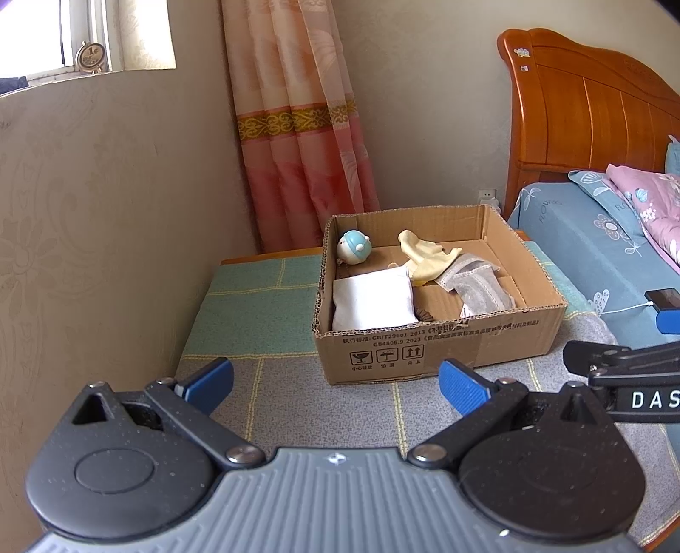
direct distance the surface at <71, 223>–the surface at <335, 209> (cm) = 68.4
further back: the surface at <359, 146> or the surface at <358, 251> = surface at <359, 146>
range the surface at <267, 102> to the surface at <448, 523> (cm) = 80.2
